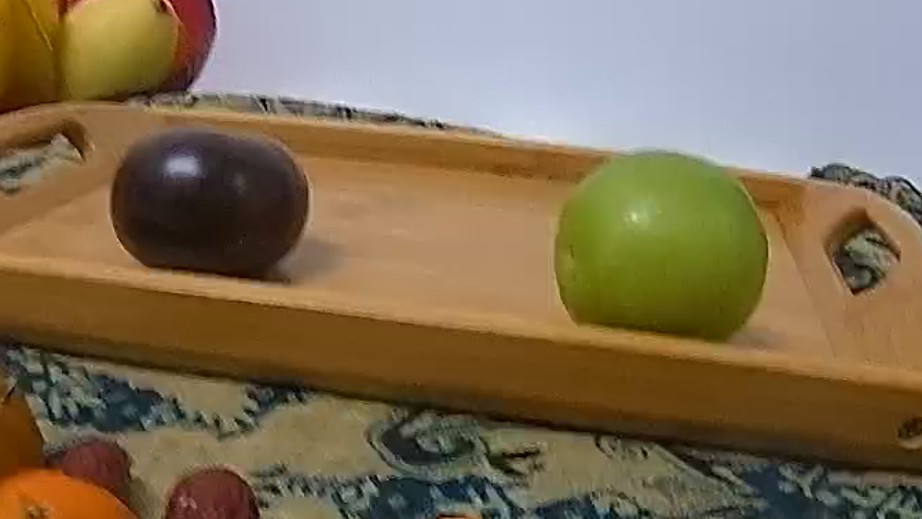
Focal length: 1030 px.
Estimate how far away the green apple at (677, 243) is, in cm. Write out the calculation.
True size ≈ 5.8 cm
Opposite edges: (558, 228), (766, 255)
Apparent size = √((766 − 558)² + (255 − 228)²) = 210 px
Depth = focal length × true size ÷ apparent size = 1030 × 5.8 ÷ 210 = 28.4 cm
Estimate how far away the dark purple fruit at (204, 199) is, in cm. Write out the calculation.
True size ≈ 6.4 cm
Opposite edges: (112, 190), (307, 210)
Apparent size = √((307 − 112)² + (210 − 190)²) = 196 px
Depth = focal length × true size ÷ apparent size = 1030 × 6.4 ÷ 196 = 33.6 cm
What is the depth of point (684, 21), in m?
0.763
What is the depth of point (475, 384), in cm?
27.2
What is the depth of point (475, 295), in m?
0.336
